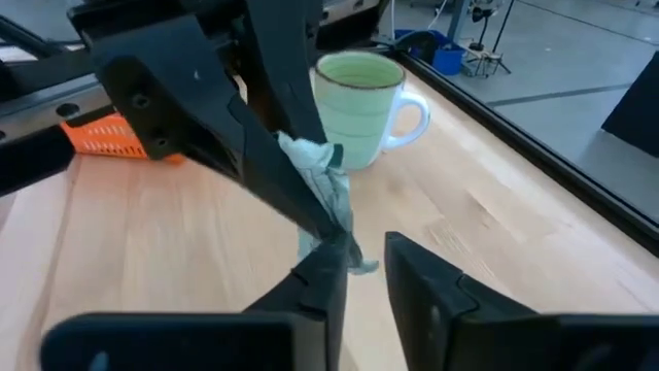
Would you be wrong to say the orange bin at (106,137) is in neither the centre nor the left of the picture? Answer: yes
Was the camera aimed too far right to have the orange bin at (106,137) centred? Answer: yes
